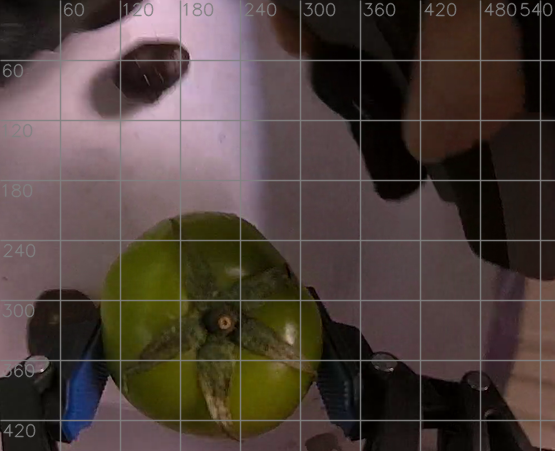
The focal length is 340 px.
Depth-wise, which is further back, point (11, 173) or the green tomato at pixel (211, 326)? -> point (11, 173)
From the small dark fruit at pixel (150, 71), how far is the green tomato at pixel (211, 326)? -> ~13.8 centimeters
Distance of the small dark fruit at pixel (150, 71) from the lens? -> ~15.4 centimeters
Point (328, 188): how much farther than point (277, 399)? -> ~14.4 centimeters
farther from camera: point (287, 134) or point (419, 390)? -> point (287, 134)
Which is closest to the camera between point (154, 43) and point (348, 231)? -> point (154, 43)
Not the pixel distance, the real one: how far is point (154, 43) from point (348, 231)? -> ~16.4 centimeters
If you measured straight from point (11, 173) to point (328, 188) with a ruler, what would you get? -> ~19.3 centimeters
